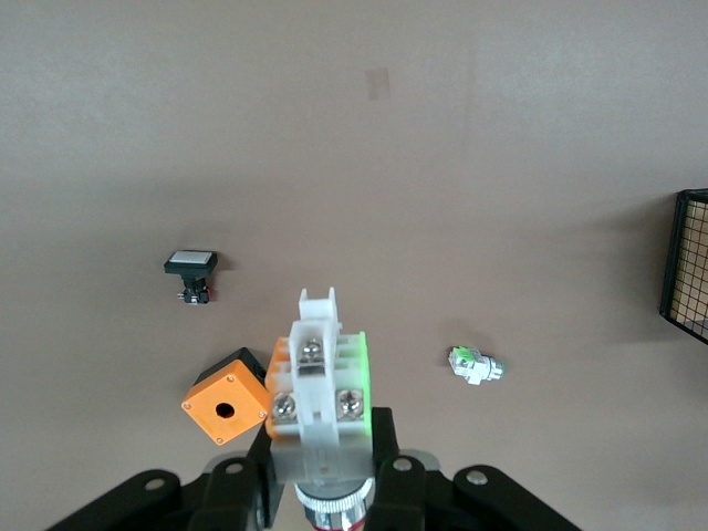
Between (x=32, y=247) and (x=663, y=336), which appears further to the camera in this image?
(x=663, y=336)

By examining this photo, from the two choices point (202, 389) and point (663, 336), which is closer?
point (202, 389)

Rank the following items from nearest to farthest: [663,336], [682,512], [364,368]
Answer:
[364,368]
[663,336]
[682,512]

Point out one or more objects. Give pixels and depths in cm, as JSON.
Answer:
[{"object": "red button", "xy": [318, 382], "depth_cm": 11.7}]

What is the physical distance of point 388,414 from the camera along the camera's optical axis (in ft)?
0.497

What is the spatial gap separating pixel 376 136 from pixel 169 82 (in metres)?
0.222

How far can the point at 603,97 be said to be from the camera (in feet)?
1.481

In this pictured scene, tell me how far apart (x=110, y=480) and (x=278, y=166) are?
510mm

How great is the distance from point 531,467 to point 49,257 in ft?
2.260

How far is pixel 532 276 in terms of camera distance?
20.30 inches

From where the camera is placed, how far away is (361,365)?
131 mm

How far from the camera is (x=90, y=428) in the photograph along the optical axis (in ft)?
1.893

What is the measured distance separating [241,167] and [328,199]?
0.100 m

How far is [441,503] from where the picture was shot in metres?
0.107

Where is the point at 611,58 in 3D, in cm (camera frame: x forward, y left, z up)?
(43.9, -26.2, 21.9)

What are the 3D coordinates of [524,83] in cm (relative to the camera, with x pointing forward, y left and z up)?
(44.6, -17.5, 19.6)

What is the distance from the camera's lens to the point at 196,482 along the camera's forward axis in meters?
0.120

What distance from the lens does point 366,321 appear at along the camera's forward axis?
0.532 metres
